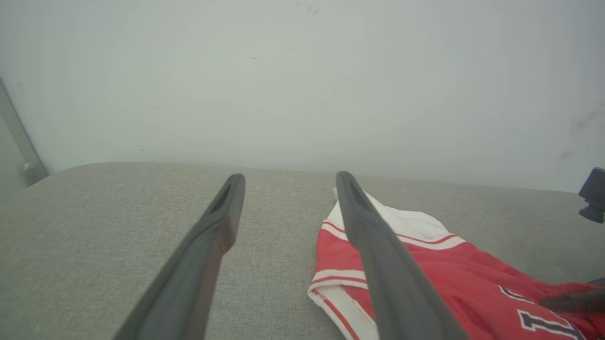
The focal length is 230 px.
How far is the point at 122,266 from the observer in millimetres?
211

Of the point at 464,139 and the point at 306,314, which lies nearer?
the point at 306,314

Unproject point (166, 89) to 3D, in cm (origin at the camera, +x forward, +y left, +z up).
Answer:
(48.5, 28.5, 15.6)

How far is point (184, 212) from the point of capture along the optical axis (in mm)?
283

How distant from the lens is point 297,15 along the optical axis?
1.410 ft

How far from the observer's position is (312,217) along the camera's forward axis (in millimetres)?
295

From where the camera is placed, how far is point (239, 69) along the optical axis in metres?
0.471

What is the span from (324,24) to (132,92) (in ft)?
1.395

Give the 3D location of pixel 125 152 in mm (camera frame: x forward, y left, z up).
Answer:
(553, 426, 25)

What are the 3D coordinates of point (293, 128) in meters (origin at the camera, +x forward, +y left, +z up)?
(0.536, 0.016, 0.079)

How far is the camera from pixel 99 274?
0.202 meters

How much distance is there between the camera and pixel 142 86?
1.574 ft

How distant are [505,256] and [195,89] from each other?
0.582m

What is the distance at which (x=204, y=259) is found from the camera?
64 millimetres

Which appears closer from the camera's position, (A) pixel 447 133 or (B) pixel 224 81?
(B) pixel 224 81

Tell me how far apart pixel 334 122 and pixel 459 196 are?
28.4cm

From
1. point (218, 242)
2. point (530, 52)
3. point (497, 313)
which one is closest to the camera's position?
point (218, 242)

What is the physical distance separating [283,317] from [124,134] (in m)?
0.562

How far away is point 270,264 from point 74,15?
584 millimetres

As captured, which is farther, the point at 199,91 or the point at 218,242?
the point at 199,91

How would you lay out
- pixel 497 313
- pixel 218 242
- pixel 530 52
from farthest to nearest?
pixel 530 52 → pixel 497 313 → pixel 218 242

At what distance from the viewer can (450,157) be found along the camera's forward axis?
590mm

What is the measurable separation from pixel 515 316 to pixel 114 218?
1.286 ft
